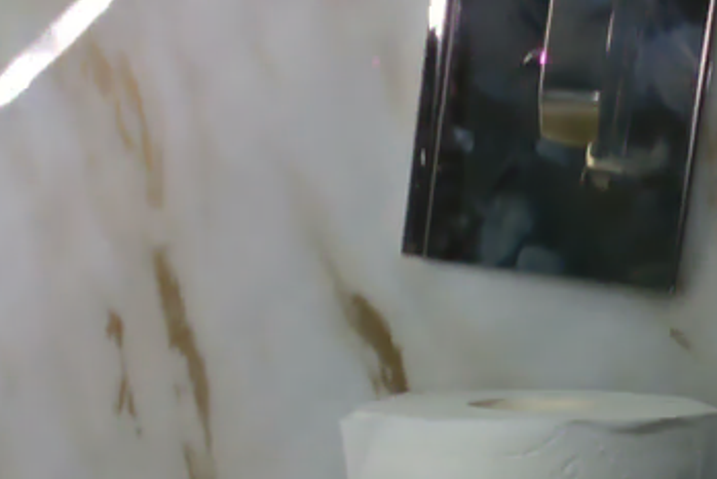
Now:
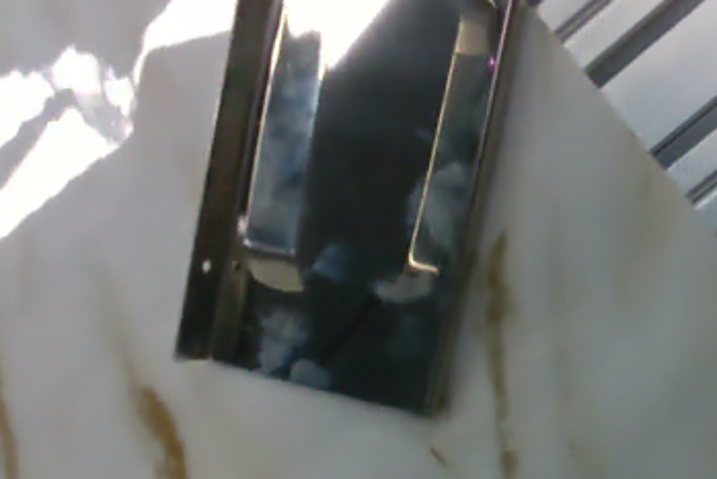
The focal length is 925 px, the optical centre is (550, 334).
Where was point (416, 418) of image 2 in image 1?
[652, 299]
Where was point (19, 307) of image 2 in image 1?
[201, 218]
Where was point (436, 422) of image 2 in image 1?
[674, 302]
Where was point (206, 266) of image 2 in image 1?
[422, 158]
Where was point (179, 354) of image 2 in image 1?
[404, 250]
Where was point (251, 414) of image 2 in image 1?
[472, 311]
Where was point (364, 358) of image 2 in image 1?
[598, 238]
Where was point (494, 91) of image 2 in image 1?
out of view
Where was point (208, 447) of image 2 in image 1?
[427, 351]
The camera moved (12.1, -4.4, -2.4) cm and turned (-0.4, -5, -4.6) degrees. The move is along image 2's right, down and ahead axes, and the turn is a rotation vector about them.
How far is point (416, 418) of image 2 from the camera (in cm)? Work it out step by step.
Match in image 1: (652, 299)
Lens distortion: small
With the camera's turn undone = (652, 299) rotated by (0.4, 5, 4.6) degrees = (737, 304)
Disparity in x = 737 - 416 = 321 px
Pixels from centre = 737 - 550 = 187 px
Depth = (focal length * move right - pixels from centre * move ahead) / disparity = (925 * 12.1 - 187 * (-2.4)) / 321 = (11192.5 - (-448.8)) / 321 = 11641.3 / 321 = 36.3 cm
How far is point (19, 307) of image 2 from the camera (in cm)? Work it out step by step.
Match in image 1: (201, 218)
Lens distortion: small
With the camera's turn undone = (201, 218) rotated by (0.4, 5, 4.6) degrees = (300, 191)
Disparity in x = 300 - 19 = 281 px
Pixels from centre = 300 - 550 = -250 px
Depth = (focal length * move right - pixels from centre * move ahead) / disparity = (925 * 12.1 - (-250) * (-2.4)) / 281 = (11192.5 - 600) / 281 = 10592.5 / 281 = 37.7 cm
